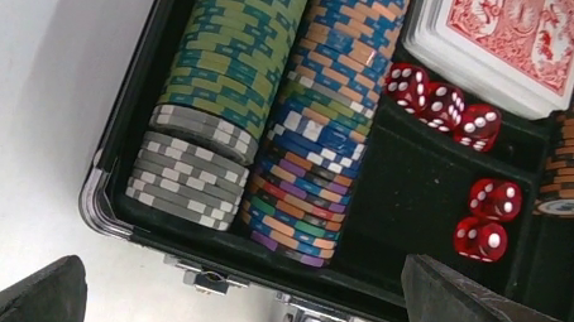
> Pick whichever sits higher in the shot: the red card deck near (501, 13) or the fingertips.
the red card deck near (501, 13)
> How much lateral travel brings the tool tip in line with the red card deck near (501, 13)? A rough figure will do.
5 inches right
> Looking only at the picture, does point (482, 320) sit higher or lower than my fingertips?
lower
